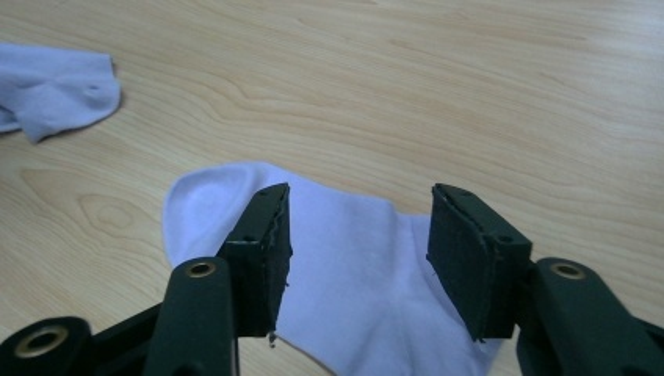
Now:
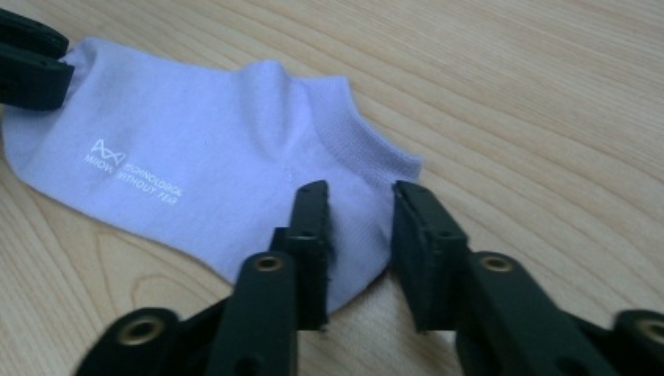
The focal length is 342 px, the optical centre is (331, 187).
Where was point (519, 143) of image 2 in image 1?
[178, 75]
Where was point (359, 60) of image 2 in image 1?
[117, 53]
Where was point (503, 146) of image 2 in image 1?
[170, 77]
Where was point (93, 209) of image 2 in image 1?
out of view
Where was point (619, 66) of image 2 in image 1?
[233, 41]
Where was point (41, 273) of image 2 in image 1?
out of view
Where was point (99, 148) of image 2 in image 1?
out of view
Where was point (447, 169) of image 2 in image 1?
[142, 89]
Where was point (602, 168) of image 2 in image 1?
[207, 79]
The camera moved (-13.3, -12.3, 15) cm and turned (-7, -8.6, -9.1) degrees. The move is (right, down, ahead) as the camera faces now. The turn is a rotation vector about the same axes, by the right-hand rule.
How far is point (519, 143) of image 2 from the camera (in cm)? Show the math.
Same point in image 1: (178, 75)
Lens distortion: small
Without the rotation = (178, 75) rotated by (7, 8.6, 9.1) degrees = (252, 15)
Shift in x = 252 - 519 = -267 px
Pixels from centre = 252 - 331 = -79 px
Depth = (focal length * move right - pixels from centre * move ahead) / shift = (342 * (-13.3) - (-79) * 15) / (-267) = (-4548.6 - (-1185)) / (-267) = -3363.6 / (-267) = 12.6 cm
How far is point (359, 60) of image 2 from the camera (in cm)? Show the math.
Same point in image 1: (117, 53)
Lens distortion: small
Without the rotation = (117, 53) rotated by (7, 8.6, 9.1) degrees = (198, -14)
Shift in x = 198 - 359 = -161 px
Pixels from centre = 198 - 331 = -133 px
Depth = (focal length * move right - pixels from centre * move ahead) / shift = (342 * (-13.3) - (-133) * 15) / (-161) = (-4548.6 - (-1995)) / (-161) = -2553.6 / (-161) = 15.9 cm
